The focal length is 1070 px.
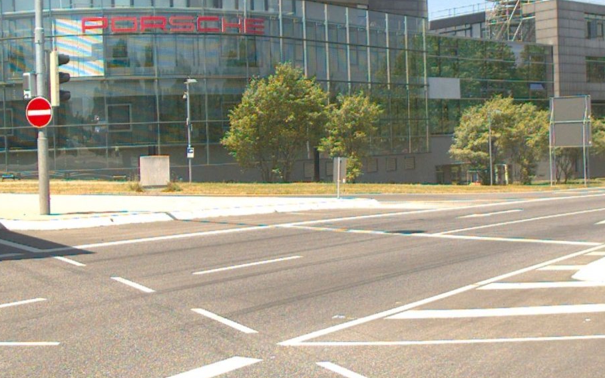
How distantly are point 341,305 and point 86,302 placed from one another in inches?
108

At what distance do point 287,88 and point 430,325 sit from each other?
40973 millimetres

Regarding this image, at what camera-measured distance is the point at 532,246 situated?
19184 mm

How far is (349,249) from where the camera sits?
1837 centimetres

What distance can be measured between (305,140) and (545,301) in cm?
4188

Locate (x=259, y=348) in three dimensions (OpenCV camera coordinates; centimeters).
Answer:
(-36, 126, 891)

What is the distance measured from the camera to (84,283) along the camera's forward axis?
42.7ft

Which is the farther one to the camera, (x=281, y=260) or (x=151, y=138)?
(x=151, y=138)

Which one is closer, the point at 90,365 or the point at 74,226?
the point at 90,365

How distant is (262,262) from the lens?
15907 millimetres

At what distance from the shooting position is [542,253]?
18.0m

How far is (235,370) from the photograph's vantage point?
8.03m

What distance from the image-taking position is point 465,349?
8.99 meters

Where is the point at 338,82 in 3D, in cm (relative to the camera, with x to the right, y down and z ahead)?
(217, -614, 6513)

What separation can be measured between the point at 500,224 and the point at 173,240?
856cm

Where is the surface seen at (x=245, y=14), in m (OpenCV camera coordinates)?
(-3.01, -8.83, 56.95)

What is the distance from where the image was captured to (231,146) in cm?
5214

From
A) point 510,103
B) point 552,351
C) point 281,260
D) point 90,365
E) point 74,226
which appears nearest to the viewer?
point 90,365

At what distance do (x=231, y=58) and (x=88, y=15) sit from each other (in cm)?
808

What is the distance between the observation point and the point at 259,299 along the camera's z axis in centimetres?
1199

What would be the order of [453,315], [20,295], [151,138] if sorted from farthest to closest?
[151,138] > [20,295] > [453,315]

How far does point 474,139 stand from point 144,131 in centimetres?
2362

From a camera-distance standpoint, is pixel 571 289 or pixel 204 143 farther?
pixel 204 143
